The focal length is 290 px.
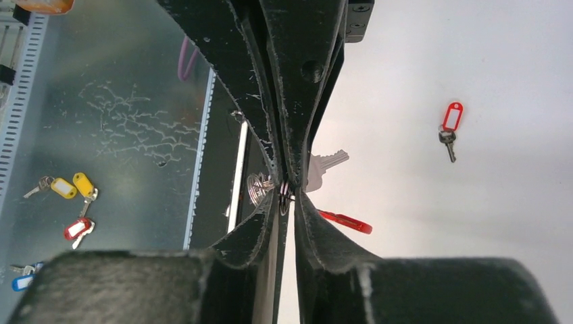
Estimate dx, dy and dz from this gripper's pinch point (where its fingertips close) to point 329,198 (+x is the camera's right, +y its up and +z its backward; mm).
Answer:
(66, -41, -316)

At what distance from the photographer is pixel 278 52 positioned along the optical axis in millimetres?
87

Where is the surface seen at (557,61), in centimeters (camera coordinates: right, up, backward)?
(43.5, 16.3, -46.9)

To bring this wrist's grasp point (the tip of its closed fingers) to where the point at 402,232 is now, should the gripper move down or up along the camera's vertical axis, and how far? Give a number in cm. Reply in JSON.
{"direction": "down", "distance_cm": 9.2}

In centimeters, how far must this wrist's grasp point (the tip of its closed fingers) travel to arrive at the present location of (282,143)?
3.3

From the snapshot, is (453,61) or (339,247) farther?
(453,61)

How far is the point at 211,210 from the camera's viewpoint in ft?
1.54

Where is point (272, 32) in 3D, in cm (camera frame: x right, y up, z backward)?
(-0.5, 3.6, -8.1)

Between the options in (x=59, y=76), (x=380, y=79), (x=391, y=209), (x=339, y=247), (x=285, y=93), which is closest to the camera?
(x=339, y=247)

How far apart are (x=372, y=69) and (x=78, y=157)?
0.53 metres

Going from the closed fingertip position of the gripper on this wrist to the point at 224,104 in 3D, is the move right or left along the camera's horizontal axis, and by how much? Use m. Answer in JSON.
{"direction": "left", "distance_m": 0.108}

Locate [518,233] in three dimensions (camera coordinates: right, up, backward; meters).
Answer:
(0.348, -0.108, -0.436)

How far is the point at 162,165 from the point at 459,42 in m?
0.54

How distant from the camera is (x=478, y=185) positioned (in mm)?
451

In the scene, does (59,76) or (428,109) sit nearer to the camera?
(428,109)

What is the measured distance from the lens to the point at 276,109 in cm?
11.4

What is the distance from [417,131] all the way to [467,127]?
80 millimetres

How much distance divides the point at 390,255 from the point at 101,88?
1.869 ft

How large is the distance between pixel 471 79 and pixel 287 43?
505 mm

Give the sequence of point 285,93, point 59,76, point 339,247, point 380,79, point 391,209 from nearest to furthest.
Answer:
point 339,247
point 285,93
point 391,209
point 380,79
point 59,76

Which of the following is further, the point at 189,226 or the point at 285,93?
the point at 189,226

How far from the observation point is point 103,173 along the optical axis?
493 mm

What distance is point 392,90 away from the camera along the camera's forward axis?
19.02 inches

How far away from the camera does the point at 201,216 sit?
47.0 cm

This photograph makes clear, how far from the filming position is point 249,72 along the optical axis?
9.8 cm

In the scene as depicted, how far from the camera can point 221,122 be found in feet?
1.61

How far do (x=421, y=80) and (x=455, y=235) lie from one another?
25.3 centimetres
